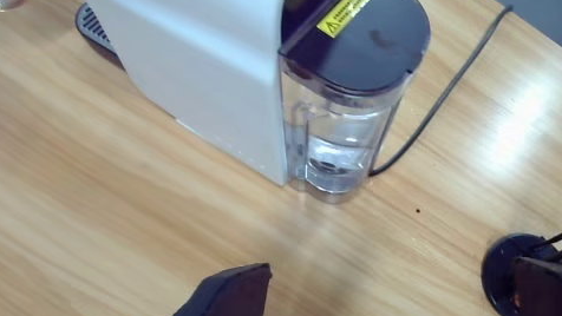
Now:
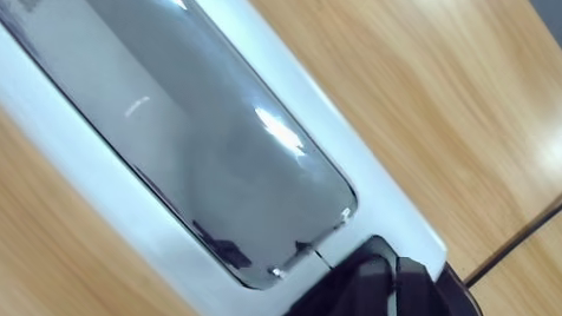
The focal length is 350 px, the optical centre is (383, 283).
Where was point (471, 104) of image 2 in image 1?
out of view
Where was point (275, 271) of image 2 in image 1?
out of view
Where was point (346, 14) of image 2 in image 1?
out of view
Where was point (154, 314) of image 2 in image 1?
[157, 191]
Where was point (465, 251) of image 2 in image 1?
[414, 102]
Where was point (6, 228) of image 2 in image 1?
[17, 149]
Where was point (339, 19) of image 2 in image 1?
out of view
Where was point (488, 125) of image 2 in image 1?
hidden
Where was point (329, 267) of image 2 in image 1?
out of view
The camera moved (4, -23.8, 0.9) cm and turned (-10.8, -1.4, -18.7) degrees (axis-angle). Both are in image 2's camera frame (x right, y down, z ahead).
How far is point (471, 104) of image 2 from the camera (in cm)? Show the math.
Same point in image 1: out of view, so can't triangulate
Depth ≈ 36.2 cm
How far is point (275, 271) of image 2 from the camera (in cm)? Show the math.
Same point in image 1: out of view, so can't triangulate
Depth ≈ 11.9 cm
